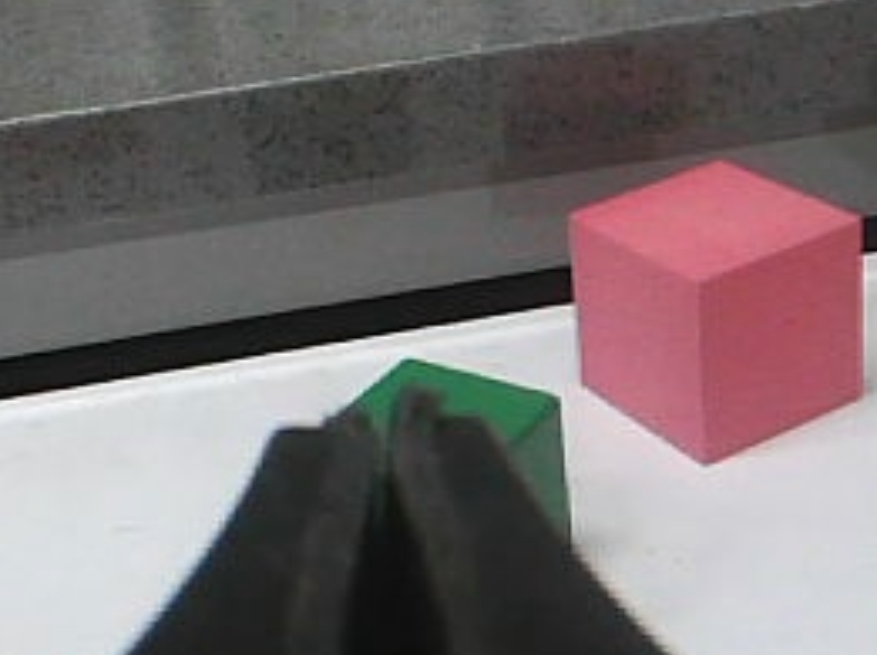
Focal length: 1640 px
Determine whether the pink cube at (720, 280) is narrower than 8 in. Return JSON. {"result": true}
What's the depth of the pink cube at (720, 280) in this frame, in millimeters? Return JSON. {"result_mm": 451}
